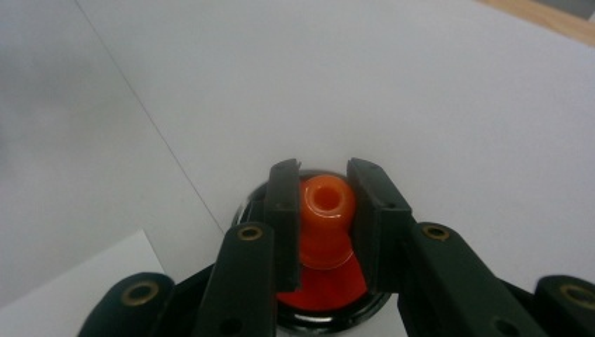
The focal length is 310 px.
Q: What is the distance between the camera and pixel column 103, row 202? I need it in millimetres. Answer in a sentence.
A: I'd estimate 146 mm.
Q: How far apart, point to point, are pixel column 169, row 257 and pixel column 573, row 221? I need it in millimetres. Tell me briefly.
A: 184 mm
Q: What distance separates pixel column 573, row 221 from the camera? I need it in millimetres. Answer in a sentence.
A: Pixel column 573, row 221 sits about 141 mm away.
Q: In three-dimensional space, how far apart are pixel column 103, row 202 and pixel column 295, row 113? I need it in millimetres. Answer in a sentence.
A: I get 112 mm.
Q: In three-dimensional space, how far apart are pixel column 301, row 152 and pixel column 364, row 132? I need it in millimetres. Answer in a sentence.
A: My estimate is 40 mm.
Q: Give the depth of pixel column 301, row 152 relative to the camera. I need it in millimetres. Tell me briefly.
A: Depth: 166 mm.
